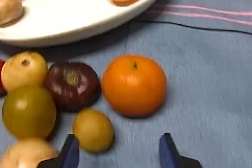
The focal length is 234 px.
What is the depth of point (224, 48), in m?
0.195
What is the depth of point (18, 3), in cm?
24.1
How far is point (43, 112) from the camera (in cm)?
14.2
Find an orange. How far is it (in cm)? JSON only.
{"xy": [134, 85], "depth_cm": 14.7}
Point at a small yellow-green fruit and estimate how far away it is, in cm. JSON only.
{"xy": [92, 129], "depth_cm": 13.9}
